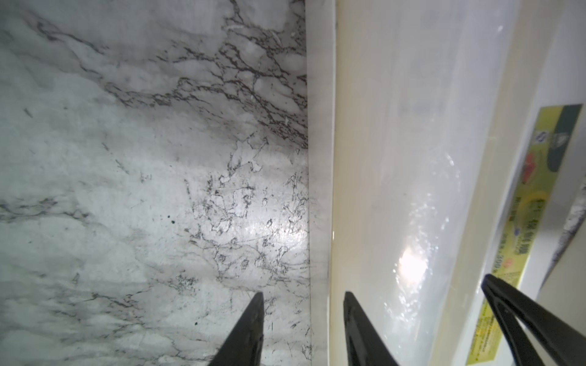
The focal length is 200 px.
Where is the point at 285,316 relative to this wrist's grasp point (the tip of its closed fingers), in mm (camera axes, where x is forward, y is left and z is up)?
(93, 13, -61)

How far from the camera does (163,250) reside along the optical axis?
155 mm

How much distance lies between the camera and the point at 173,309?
17.3 centimetres

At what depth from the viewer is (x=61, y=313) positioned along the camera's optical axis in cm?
16.3

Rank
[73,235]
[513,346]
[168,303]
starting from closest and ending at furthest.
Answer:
[513,346] → [73,235] → [168,303]

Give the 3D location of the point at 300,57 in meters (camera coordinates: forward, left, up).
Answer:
(0.124, -0.001, 0.073)

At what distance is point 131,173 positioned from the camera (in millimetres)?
135

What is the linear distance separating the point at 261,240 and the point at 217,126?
8.5 cm

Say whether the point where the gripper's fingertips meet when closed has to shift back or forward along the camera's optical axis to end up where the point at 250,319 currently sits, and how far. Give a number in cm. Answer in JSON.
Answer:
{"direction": "back", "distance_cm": 1.8}

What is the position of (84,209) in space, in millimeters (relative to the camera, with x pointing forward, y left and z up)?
(139, 146, -15)

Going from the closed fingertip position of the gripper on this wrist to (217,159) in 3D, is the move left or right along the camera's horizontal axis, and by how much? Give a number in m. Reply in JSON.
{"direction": "left", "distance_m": 0.055}

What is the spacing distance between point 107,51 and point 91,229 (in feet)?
0.363

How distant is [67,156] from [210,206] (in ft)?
0.289

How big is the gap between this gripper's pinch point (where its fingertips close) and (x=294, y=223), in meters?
0.069

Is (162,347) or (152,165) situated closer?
(152,165)

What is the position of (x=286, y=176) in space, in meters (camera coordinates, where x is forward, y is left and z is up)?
(0.147, 0.009, 0.007)

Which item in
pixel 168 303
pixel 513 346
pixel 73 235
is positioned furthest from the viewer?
pixel 168 303

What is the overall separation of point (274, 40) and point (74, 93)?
4.65 inches

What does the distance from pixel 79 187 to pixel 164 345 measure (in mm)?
145

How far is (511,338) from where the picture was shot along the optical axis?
0.111m

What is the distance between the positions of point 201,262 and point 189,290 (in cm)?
2.9

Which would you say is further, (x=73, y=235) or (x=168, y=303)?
(x=168, y=303)

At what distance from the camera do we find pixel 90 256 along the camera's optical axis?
15.0 cm

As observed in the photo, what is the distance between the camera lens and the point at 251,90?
0.127 metres

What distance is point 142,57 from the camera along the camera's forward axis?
0.115 metres

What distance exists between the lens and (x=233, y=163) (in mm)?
141
